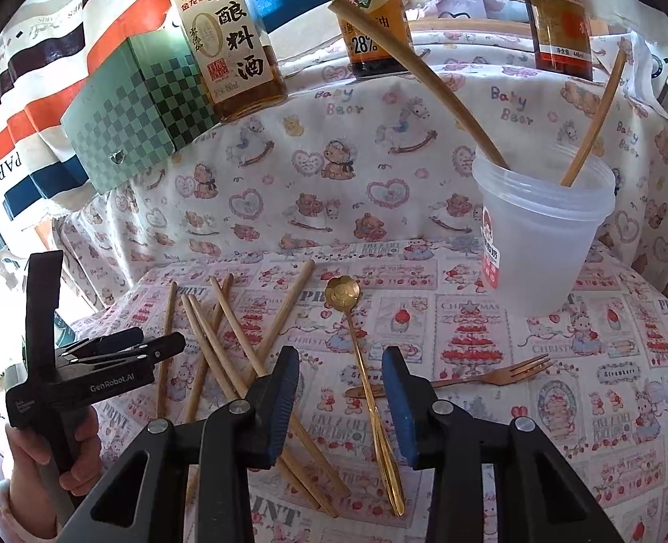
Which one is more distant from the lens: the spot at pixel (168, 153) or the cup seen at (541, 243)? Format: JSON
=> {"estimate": "spot at pixel (168, 153)"}
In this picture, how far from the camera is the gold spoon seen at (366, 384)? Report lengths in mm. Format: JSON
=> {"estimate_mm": 162}
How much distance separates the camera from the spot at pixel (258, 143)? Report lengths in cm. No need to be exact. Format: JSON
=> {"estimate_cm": 22}
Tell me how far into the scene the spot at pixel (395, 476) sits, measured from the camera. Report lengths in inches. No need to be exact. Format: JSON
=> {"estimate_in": 4}
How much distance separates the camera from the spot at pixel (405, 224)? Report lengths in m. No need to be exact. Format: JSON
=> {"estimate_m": 0.25}
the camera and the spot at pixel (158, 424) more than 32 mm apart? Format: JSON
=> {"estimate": true}
